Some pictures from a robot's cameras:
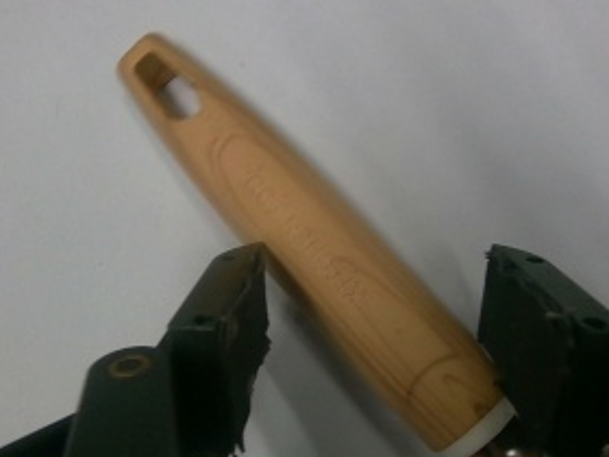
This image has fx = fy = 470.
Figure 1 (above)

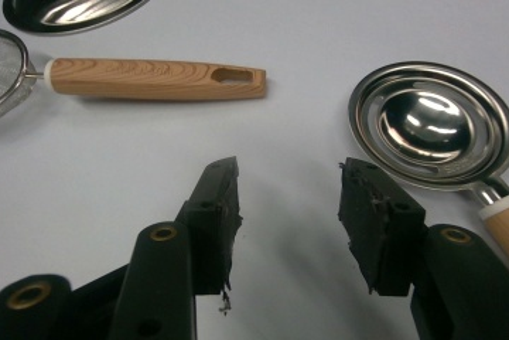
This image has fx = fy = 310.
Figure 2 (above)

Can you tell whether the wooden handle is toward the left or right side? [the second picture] Left.
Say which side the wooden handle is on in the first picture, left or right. Right.
